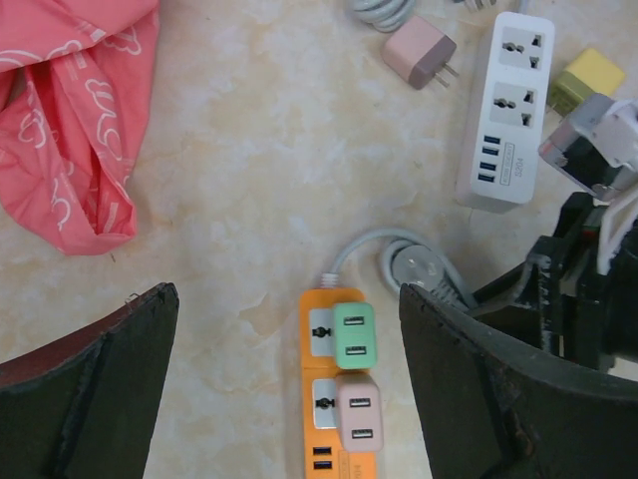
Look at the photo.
Operator: If each object's y is its pixel distance from the top edge of the image, which is nearer zero, the yellow plug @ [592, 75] or the green adapter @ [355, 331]?
Robot: the yellow plug
Operator: If someone pokes the right side of the green adapter from the camera's perspective, does it slide closer or farther with respect to the yellow plug?
Robot: farther
Operator: If air were blown at the yellow plug from the photo's middle outward, which way would the yellow plug be pushed, right or left?
Robot: right
